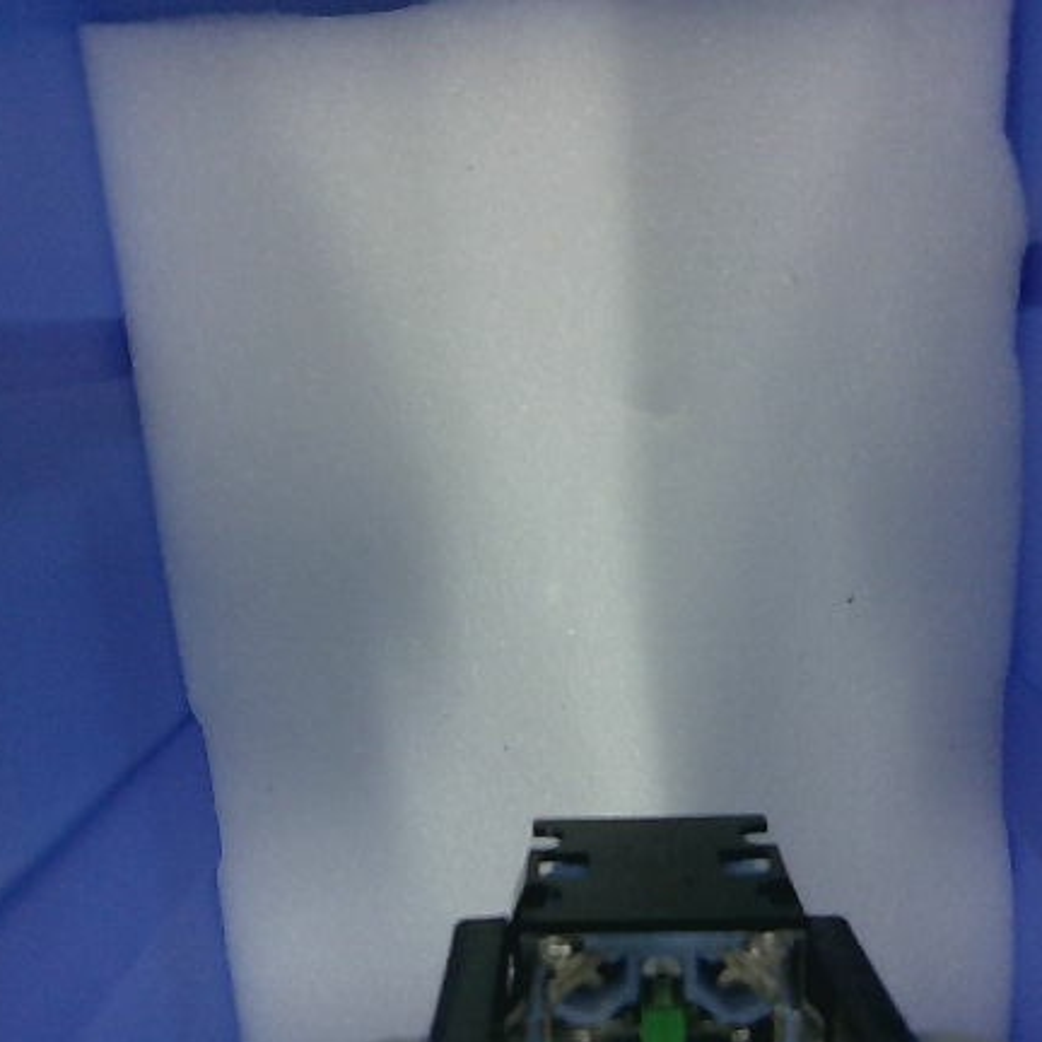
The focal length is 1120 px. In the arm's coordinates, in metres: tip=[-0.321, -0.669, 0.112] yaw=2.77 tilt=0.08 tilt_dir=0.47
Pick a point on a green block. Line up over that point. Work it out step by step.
Green block: pixel (657, 1026)
Going straight down, the gripper lands at: (649, 982)
Gap right in the picture: about 0.001 m
Gap up in the picture: about 0.008 m (measured parallel to the ground, though from here the point appears below the landing spot)
Picture right, in the arm's axes = (cos(yaw), sin(yaw)) = (cos(2.77), sin(2.77)) = (-0.932, 0.363)
Picture up, in the arm's axes = (-sin(yaw), cos(yaw)) = (-0.363, -0.932)
Move = gap right * picture right + gap up * picture up = 0.001 * (-0.932, 0.363) + 0.008 * (-0.363, -0.932) = (-0.004, -0.007) m
New position = tip + move = (-0.321, -0.669) + (-0.004, -0.007) = (-0.325, -0.676) m
Length of the move = sqrt((-0.004)^2 + (-0.007)^2) = 0.008 m
Already lined up (within 0.02 m)? 0.008 < 0.02, so yes
